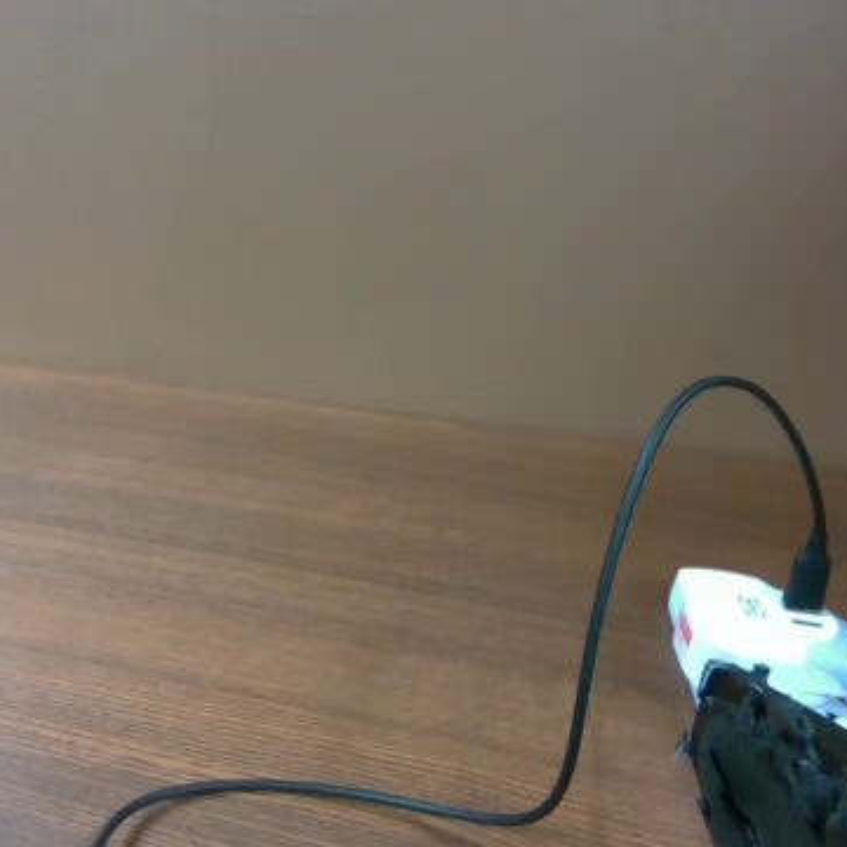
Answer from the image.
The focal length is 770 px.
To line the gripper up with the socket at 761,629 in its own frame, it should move 180 millimetres to the right and 140 millimetres down.
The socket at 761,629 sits 292 millimetres from the gripper's fingertips.
